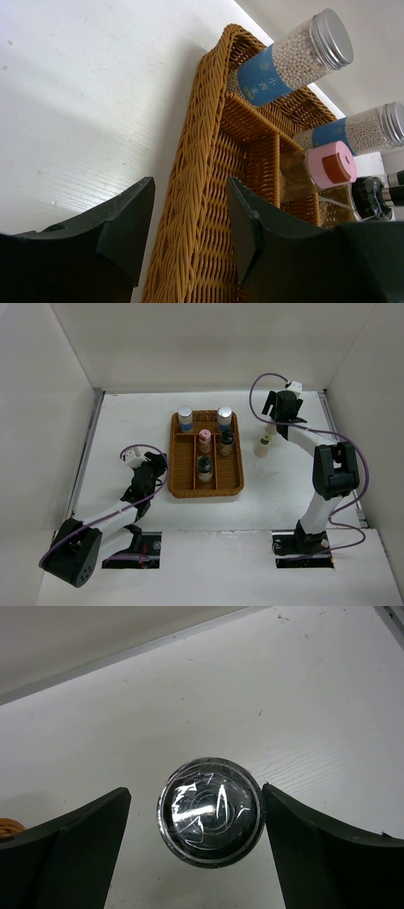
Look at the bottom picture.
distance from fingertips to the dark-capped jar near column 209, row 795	1cm
